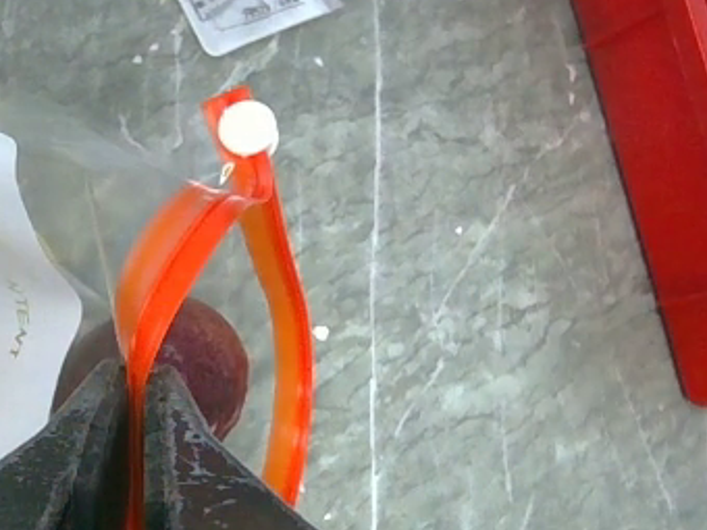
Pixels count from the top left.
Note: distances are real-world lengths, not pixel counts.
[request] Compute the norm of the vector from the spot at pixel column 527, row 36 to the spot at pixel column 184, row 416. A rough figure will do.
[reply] About 44 centimetres apart.
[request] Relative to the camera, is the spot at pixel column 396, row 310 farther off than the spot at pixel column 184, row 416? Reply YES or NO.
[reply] YES
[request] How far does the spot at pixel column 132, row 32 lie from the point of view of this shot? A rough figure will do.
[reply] Looks like 38 centimetres.
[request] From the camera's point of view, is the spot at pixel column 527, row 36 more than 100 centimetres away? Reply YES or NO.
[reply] NO
